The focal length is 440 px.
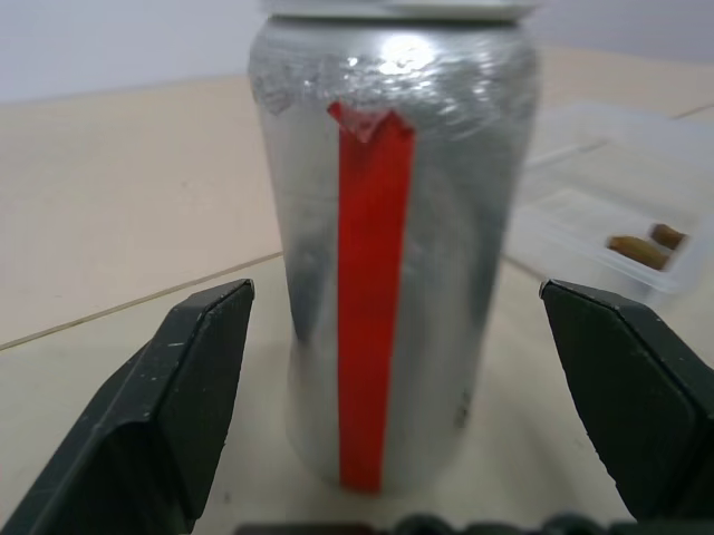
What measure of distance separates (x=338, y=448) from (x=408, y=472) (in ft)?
0.067

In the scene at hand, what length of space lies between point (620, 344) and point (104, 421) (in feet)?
0.260

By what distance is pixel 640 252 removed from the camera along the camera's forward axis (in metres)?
0.190

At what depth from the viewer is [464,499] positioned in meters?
0.110

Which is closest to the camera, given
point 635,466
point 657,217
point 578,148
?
point 635,466

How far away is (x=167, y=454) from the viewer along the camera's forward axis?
61mm

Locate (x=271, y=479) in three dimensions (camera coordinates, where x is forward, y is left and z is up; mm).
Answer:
(115, 23, -56)

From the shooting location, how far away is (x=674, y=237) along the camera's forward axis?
203 millimetres

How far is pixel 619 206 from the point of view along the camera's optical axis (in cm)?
24.4

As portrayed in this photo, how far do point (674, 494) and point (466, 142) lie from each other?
59 millimetres

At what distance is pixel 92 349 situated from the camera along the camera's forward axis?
0.157 meters

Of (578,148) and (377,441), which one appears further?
(578,148)

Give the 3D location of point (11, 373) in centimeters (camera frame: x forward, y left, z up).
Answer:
(14.7, 11.8, -3.6)

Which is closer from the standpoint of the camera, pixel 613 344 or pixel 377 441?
pixel 613 344

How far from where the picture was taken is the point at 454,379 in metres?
0.099

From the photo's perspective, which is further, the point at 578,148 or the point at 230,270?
the point at 578,148

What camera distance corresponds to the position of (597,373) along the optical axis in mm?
79

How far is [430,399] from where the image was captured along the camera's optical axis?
0.315 ft

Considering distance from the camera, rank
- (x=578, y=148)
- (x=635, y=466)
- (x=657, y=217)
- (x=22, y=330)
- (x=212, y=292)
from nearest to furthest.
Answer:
(x=635, y=466), (x=212, y=292), (x=22, y=330), (x=657, y=217), (x=578, y=148)

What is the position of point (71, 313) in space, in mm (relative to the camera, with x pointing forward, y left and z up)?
(173, 114, -18)

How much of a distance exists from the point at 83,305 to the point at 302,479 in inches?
4.80

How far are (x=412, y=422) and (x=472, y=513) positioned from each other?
0.108ft
